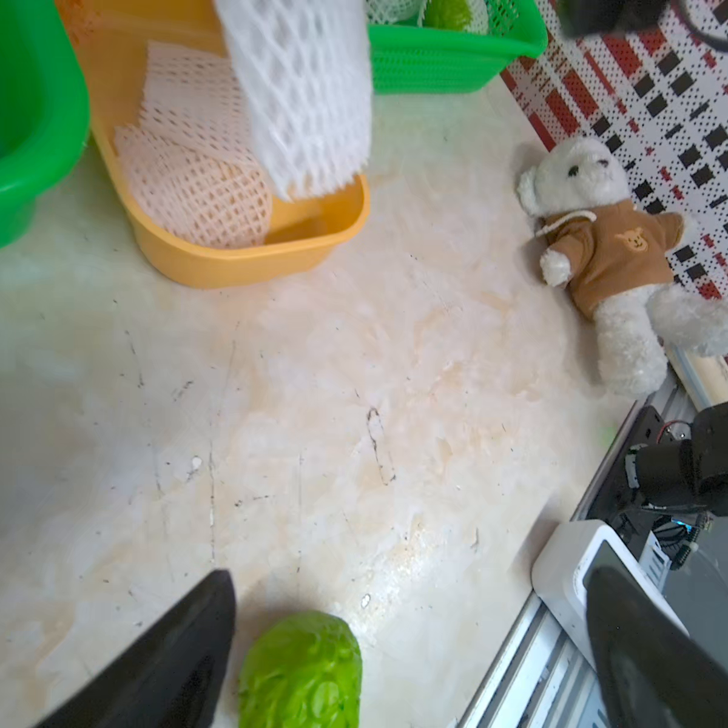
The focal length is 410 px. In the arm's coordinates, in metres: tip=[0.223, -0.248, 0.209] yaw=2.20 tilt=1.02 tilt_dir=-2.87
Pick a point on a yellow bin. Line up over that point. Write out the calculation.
Yellow bin: pixel (110, 26)
Going straight down, the gripper lands at: (250, 581)
Gap right in the image: about -0.167 m
Gap up in the image: about 0.357 m
Image right, in the arm's axes = (cos(yaw), sin(yaw)) = (cos(2.20), sin(2.20)) = (-0.589, 0.808)
Image up, in the arm's axes = (-sin(yaw), cos(yaw)) = (-0.808, -0.589)
Move = gap right * image right + gap up * image up = -0.167 * (-0.589, 0.808) + 0.357 * (-0.808, -0.589) = (-0.190, -0.345) m
New position = tip + move = (0.223, -0.248) + (-0.190, -0.345) = (0.033, -0.593) m
Length of the move = sqrt((-0.190)^2 + (-0.345)^2) = 0.394 m
Lined up to begin with (within 0.02 m)? 0.394 >= 0.02, so no
